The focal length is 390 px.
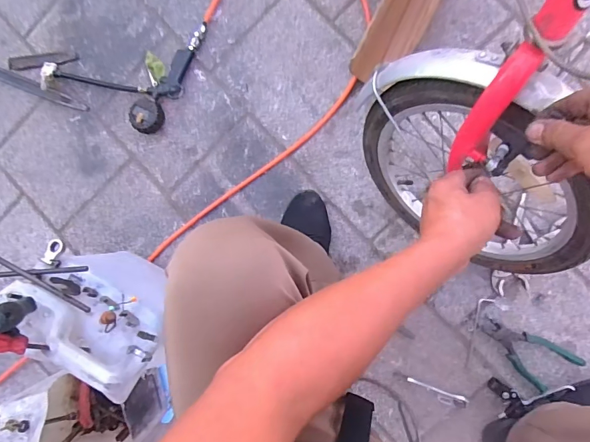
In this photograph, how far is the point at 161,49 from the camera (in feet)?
2.89

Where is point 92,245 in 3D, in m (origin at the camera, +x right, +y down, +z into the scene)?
(-0.464, 0.057, 0.877)

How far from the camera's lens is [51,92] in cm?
88.5

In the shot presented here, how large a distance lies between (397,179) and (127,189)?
1.898 feet

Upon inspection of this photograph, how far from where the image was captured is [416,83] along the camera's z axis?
0.54 m

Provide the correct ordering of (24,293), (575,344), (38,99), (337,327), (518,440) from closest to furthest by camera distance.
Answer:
(337,327), (24,293), (518,440), (575,344), (38,99)

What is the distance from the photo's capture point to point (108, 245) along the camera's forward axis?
872mm

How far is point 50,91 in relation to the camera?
88.3cm

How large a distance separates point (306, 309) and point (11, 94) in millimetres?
960

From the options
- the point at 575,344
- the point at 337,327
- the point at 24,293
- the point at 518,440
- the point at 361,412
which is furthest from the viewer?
the point at 575,344

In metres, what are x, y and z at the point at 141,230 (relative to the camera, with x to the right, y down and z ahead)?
(-0.346, 0.023, 0.872)

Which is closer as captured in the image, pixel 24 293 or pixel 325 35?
pixel 24 293

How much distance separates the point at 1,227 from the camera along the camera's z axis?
0.91 metres

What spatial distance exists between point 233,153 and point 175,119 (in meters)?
0.15

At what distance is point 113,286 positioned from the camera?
1.987ft

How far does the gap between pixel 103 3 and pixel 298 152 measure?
1.793ft

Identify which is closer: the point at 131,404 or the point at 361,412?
the point at 361,412

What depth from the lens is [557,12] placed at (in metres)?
0.37

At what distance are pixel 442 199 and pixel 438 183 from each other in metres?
0.03

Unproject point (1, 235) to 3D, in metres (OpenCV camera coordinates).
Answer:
(-0.697, 0.035, 0.903)

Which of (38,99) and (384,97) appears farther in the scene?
(38,99)

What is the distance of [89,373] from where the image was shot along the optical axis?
19.87 inches

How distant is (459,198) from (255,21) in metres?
0.65
